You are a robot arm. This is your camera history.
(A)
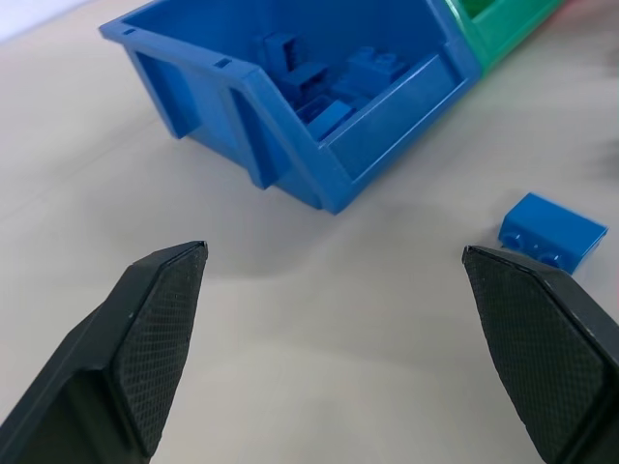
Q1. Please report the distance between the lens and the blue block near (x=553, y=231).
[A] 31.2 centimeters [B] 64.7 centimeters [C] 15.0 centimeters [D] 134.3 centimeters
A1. [C]

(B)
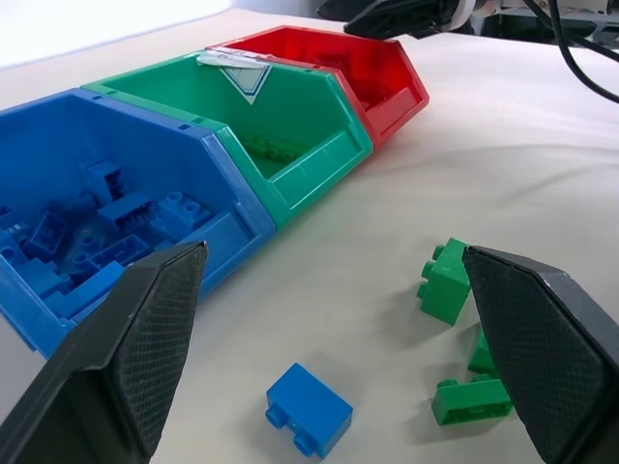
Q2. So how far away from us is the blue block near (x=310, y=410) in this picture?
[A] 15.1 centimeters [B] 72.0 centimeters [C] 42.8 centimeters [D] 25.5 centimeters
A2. [A]

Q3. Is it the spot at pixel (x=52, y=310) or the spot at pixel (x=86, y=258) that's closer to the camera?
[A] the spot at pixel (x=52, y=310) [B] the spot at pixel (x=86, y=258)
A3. [A]

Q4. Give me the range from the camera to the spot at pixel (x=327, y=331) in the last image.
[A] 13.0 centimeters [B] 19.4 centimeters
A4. [B]

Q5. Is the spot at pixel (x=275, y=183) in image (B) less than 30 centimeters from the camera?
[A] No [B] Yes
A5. [B]

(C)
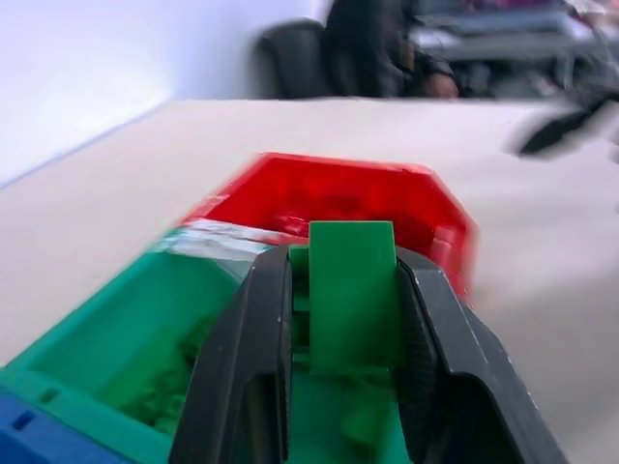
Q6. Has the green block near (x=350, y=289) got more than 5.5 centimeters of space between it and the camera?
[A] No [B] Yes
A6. [B]

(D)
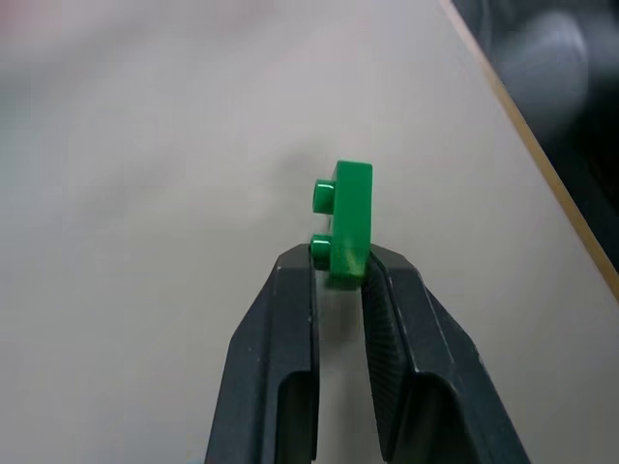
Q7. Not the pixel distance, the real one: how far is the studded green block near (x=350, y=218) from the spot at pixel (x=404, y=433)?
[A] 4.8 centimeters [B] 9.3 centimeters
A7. [A]

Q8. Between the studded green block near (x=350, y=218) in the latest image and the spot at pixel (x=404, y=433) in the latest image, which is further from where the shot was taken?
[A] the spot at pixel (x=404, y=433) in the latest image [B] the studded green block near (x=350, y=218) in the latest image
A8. [B]

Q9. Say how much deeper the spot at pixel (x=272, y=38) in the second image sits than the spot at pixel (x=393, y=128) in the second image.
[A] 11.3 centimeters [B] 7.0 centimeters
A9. [B]

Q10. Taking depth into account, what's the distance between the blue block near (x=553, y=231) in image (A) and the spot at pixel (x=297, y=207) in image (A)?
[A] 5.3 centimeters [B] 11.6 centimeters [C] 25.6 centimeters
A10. [B]

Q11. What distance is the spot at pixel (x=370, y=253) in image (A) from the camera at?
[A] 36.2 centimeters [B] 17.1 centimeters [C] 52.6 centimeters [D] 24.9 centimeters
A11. [B]

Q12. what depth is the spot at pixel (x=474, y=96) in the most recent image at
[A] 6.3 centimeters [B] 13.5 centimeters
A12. [B]

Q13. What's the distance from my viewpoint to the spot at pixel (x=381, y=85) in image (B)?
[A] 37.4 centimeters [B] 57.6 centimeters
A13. [A]

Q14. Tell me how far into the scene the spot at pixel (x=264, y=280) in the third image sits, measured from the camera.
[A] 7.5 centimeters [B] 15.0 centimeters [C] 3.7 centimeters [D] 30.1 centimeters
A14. [A]

